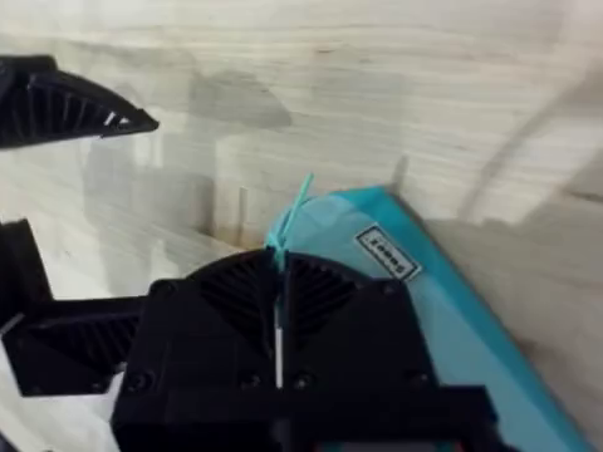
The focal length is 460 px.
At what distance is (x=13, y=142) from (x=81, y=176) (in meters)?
0.252

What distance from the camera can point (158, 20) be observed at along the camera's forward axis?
0.366 metres

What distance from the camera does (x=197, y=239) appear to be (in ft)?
1.208

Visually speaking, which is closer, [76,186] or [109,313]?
[109,313]

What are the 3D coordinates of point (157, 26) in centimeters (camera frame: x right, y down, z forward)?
(-11.8, -16.3, 36.7)

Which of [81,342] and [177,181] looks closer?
[81,342]

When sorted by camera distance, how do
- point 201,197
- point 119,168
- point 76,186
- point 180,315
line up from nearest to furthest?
1. point 180,315
2. point 201,197
3. point 119,168
4. point 76,186

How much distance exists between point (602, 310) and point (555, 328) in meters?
0.023

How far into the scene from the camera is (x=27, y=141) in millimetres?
205

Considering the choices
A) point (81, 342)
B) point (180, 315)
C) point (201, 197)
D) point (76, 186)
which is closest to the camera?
point (180, 315)

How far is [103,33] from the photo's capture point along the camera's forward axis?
402mm

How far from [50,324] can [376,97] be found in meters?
0.224

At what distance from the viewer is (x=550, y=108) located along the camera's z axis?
235 millimetres

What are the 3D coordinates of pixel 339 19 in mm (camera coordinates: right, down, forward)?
(24, -129, 286)

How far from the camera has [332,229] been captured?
0.803 ft

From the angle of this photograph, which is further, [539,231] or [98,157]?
[98,157]

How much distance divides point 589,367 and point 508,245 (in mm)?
71

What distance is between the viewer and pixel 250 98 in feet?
1.075

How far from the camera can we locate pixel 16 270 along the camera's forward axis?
0.251 meters

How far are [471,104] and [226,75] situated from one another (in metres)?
0.175

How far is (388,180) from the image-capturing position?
0.282 meters

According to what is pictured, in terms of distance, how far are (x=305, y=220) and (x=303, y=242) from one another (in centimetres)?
1.5

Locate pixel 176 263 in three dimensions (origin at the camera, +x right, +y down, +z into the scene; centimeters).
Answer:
(-10.6, 3.1, 38.4)
